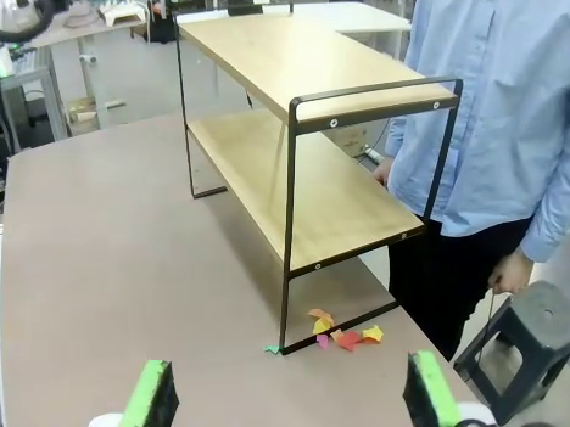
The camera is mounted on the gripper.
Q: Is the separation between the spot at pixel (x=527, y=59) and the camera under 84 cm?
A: yes
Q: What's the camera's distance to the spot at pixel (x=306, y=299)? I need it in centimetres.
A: Approximately 64.6 cm.
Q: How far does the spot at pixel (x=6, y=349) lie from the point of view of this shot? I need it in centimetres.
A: Looks like 58.0 cm.
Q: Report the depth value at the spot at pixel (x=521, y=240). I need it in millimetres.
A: Its depth is about 700 mm.
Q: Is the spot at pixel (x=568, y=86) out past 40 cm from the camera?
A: yes
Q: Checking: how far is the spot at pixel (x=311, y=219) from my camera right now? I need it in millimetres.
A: 537 mm.
